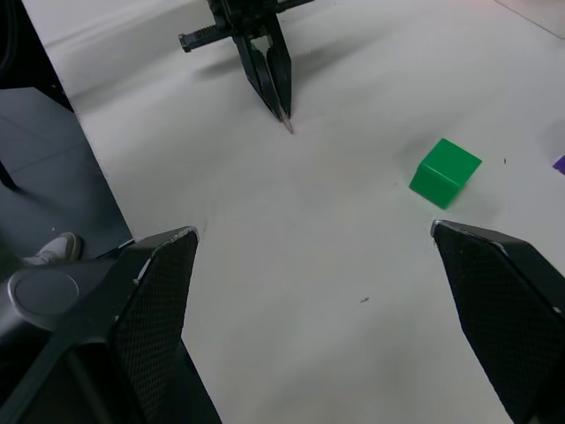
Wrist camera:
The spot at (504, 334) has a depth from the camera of 7.0cm.
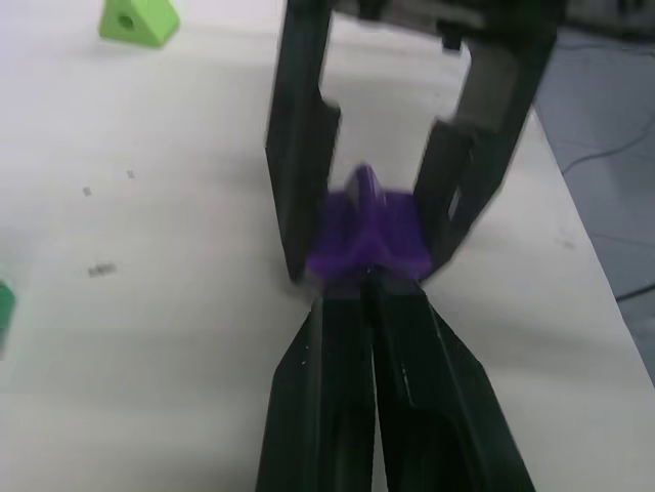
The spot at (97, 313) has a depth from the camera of 11.1cm.
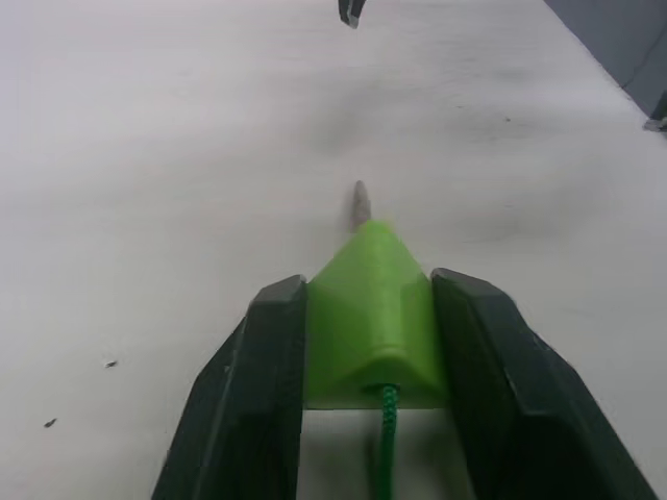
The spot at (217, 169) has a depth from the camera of 12.7cm.
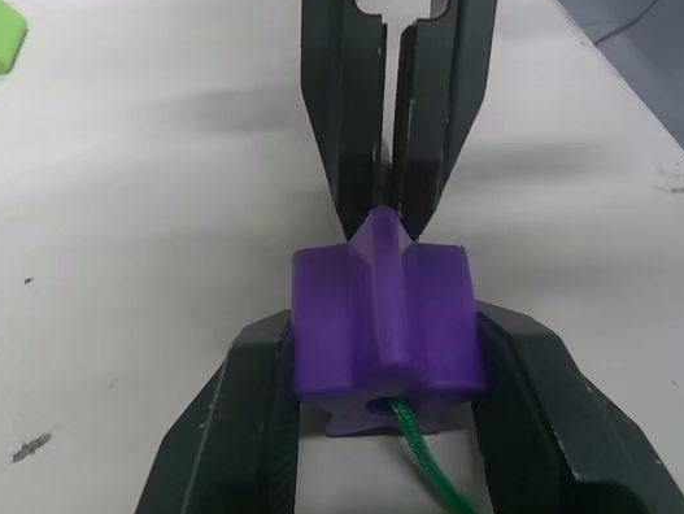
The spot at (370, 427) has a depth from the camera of 9.1cm.
